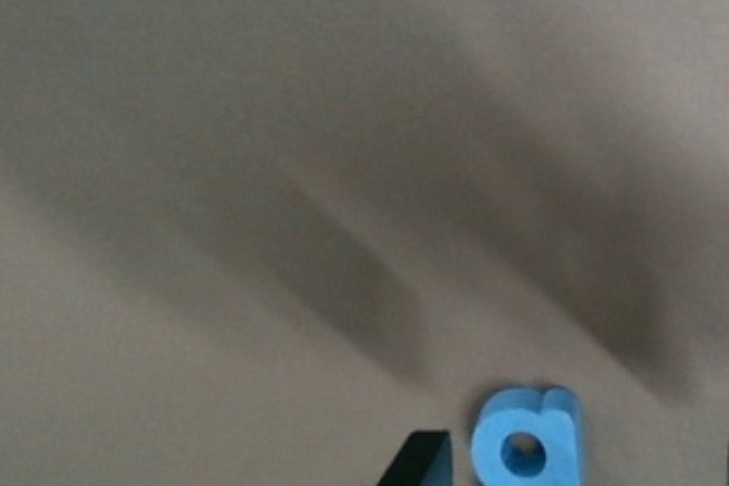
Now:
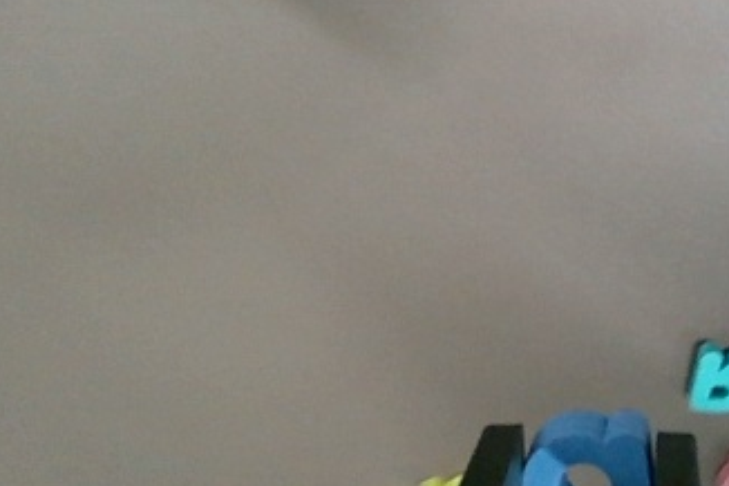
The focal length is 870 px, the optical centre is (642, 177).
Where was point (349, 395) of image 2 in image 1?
[290, 407]
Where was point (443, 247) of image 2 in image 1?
[494, 91]
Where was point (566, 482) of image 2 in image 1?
moved
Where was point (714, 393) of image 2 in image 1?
out of view
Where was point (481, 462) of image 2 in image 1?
on the gripper
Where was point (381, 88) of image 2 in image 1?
out of view
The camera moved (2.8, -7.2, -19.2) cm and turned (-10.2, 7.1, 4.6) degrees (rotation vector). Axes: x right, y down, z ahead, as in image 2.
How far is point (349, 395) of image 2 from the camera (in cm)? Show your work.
In image 1: (290, 407)
Lens distortion: small
Corrected for the turn = (290, 407) rotated by (10.2, -7.1, -4.6) degrees = (186, 288)
Parallax in x = 186 - 349 = -163 px
Pixels from centre = 186 - 642 = -456 px
Depth = (focal length · move right - pixels from centre · move ahead) / parallax = (870 · 2.8 - (-456) · (-19.2)) / (-163) = (2436 - 8755.2) / (-163) = -6319.2 / (-163) = 38.8 cm
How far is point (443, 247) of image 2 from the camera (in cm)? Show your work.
In image 1: (494, 91)
Lens distortion: small
Corrected for the turn = (494, 91) rotated by (10.2, -7.1, -4.6) degrees = (359, -57)
Parallax in y = -57 - 247 = -304 px
Pixels from centre = -57 - 177 = -234 px
Depth = (focal length · move down - pixels from centre · move ahead) / parallax = (870 · (-7.2) - (-234) · (-19.2)) / (-304) = (-6264 - 4492.8) / (-304) = -10756.8 / (-304) = 35.4 cm
